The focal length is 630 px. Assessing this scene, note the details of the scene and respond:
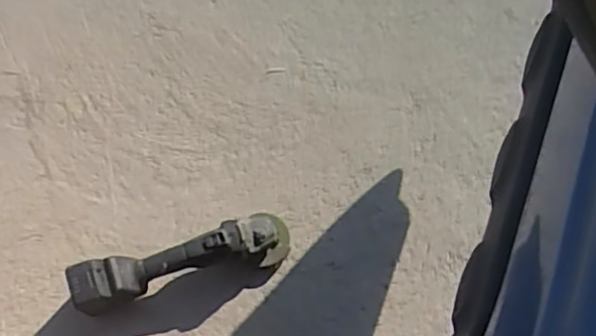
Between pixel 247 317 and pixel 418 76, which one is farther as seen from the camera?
pixel 418 76

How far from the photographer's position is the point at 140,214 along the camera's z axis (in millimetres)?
1199

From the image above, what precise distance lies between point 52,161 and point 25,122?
0.11m

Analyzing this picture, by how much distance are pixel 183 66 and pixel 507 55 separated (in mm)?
696

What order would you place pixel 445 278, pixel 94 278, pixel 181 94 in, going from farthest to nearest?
pixel 181 94 → pixel 445 278 → pixel 94 278

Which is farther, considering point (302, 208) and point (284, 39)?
point (284, 39)

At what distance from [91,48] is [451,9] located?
0.80 meters

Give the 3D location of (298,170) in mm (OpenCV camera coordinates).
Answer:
(1, 5, 1238)

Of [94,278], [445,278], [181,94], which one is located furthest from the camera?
[181,94]

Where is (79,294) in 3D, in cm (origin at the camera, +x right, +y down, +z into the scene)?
(-35.8, 20.8, 103.4)

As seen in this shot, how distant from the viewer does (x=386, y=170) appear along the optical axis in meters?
1.25

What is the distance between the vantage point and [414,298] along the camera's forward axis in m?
1.16

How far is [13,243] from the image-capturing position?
1.17 m

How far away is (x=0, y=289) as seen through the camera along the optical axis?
1.14 m

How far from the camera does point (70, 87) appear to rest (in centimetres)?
129.9

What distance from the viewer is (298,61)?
1.34m

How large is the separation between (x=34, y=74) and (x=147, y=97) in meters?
0.26

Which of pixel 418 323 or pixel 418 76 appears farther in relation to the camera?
pixel 418 76

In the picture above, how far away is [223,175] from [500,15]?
675 millimetres

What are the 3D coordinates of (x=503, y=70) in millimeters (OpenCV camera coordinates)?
(437, -208, 1342)

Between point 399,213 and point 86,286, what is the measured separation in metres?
0.58

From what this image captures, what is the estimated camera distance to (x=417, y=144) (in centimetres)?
127.5

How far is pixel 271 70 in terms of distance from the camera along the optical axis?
1332 mm
